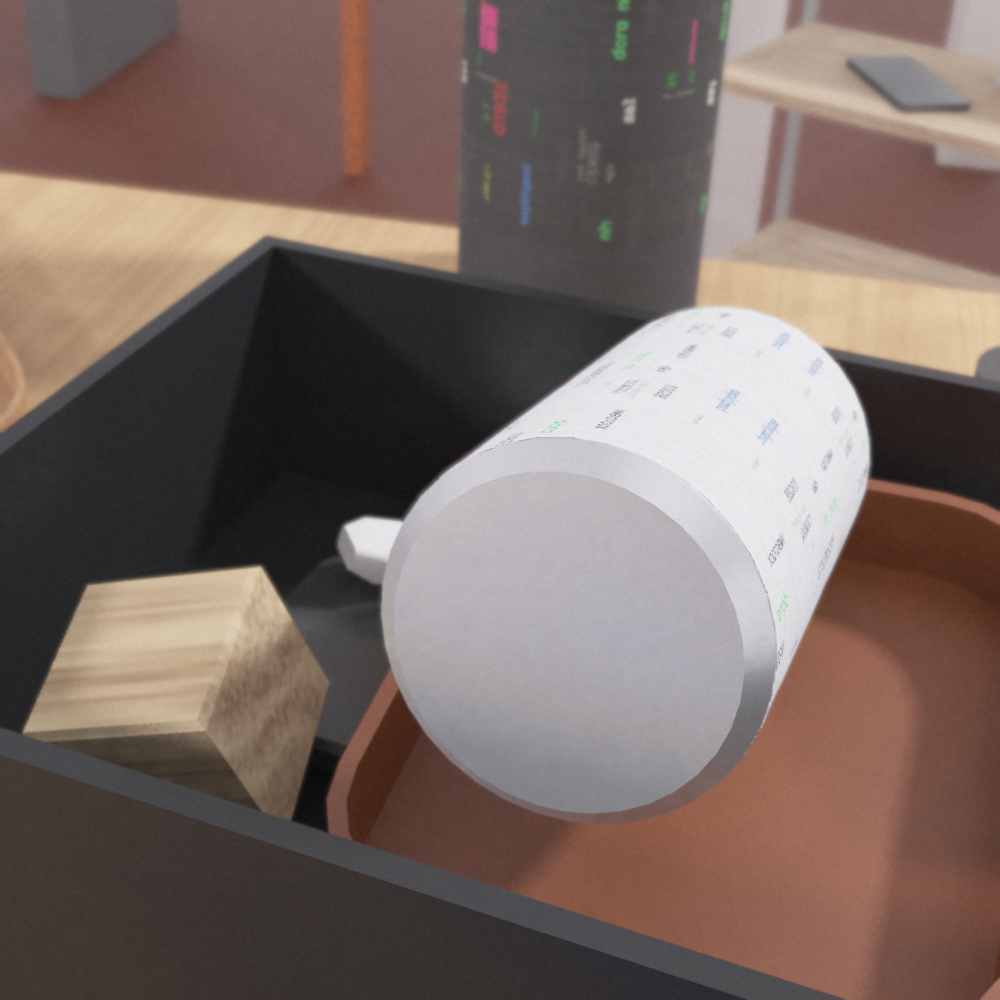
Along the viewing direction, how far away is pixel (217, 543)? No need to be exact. 42 cm.
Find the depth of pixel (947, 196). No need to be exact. 305 cm.
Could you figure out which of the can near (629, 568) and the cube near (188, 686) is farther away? The cube.
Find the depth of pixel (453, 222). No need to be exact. 285 cm.
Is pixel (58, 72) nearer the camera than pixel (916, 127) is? No.
